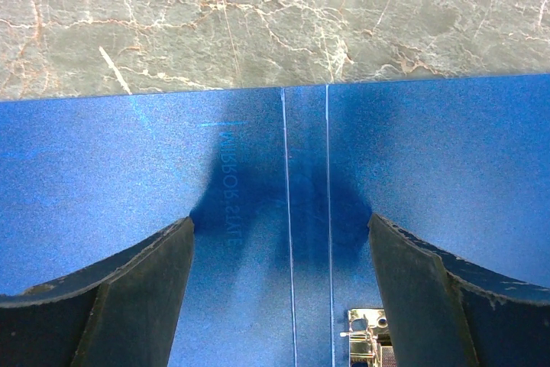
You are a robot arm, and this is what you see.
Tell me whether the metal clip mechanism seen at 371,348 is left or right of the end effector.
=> right
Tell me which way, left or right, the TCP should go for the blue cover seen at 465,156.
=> right
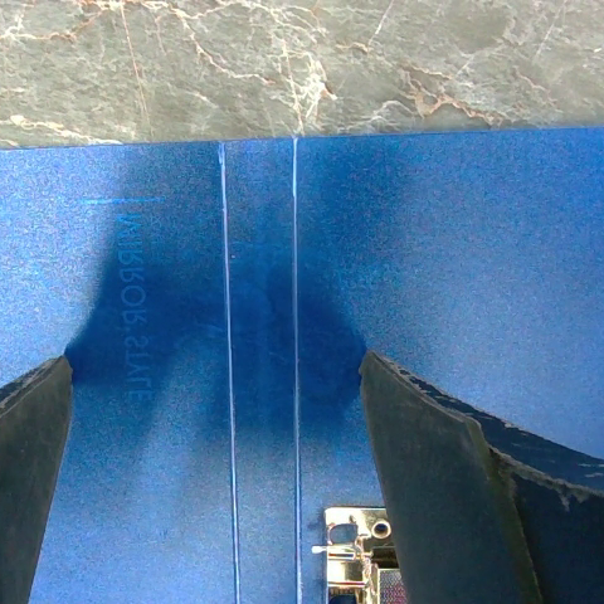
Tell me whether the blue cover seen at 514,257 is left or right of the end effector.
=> right
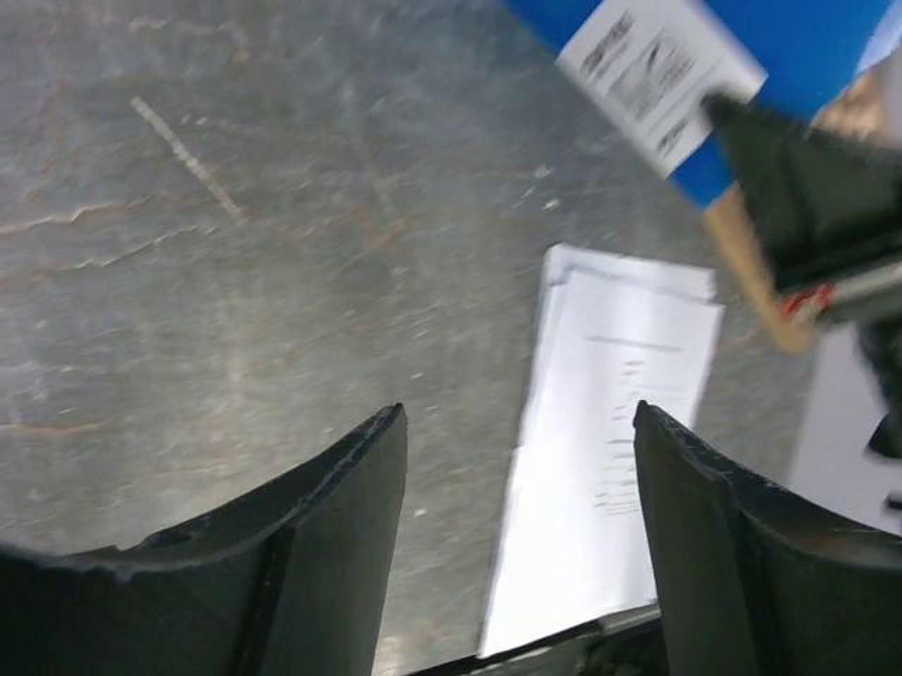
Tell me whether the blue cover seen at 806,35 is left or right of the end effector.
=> right
